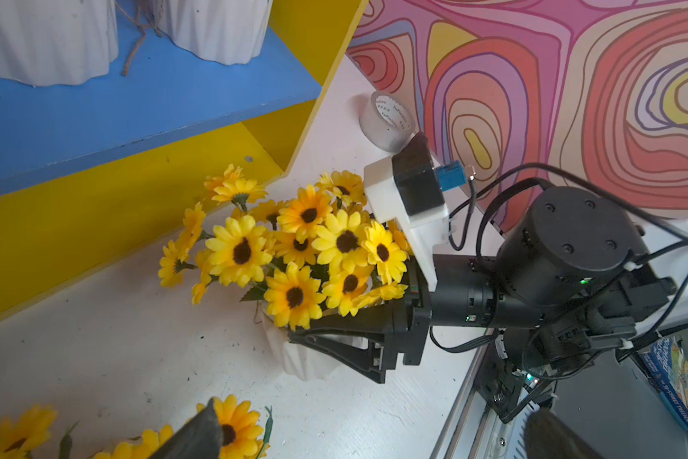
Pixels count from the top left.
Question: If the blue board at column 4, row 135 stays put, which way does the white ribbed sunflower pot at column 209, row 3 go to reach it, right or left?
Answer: left

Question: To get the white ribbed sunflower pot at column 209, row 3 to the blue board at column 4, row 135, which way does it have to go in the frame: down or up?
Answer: down

